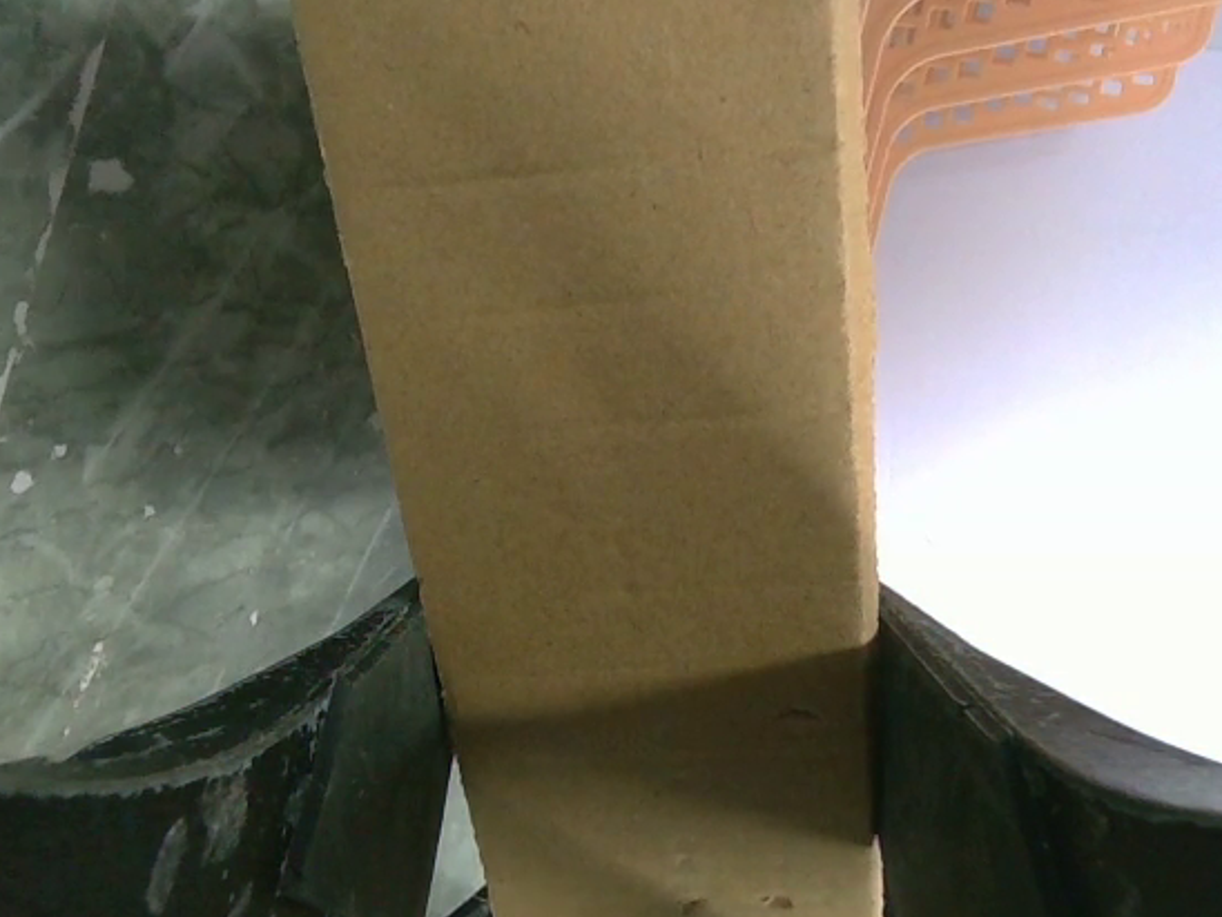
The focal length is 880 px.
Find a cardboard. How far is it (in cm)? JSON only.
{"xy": [594, 143], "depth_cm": 10.1}
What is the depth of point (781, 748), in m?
0.128
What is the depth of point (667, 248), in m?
0.104
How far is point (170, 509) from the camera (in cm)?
19.9
